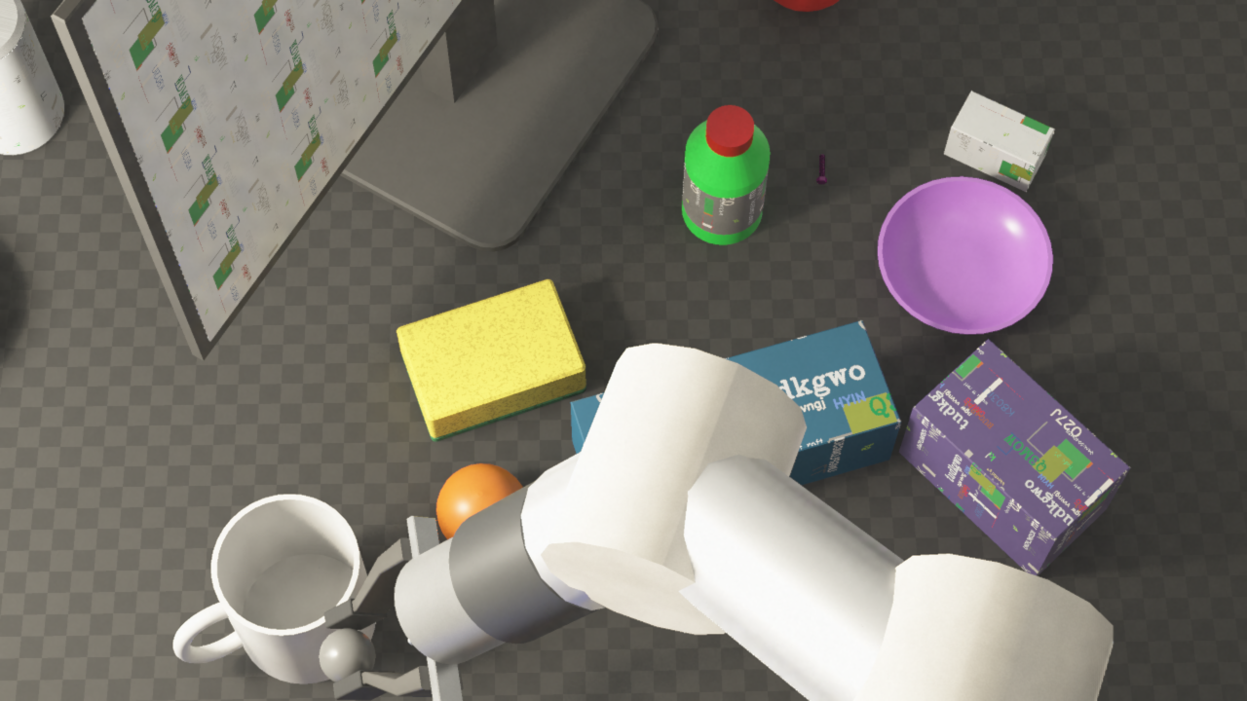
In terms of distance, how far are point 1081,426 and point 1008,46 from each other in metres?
0.323

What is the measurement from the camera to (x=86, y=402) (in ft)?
4.845

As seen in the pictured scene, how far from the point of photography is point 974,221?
1526 millimetres

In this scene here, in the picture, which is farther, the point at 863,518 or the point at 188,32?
the point at 863,518

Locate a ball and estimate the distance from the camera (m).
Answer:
(346, 653), 1.248 m

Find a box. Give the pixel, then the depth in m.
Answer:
(1011,458), 1.383 m

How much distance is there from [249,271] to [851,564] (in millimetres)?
500

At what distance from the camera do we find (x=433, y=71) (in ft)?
5.021

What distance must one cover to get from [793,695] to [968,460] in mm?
180

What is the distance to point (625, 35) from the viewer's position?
157.7 cm

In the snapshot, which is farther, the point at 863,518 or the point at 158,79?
the point at 863,518

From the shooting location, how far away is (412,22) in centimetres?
138.2

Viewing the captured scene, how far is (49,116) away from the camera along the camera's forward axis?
60.28 inches

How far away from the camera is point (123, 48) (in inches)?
41.98

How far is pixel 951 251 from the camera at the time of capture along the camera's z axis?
4.982 ft

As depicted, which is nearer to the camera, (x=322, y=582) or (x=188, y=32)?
(x=188, y=32)

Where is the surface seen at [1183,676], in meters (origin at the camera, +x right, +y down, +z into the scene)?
(0.344, 0.200, 1.407)

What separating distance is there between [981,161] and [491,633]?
56.3 cm

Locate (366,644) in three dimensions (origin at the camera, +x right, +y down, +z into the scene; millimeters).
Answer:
(-141, 161, 1256)
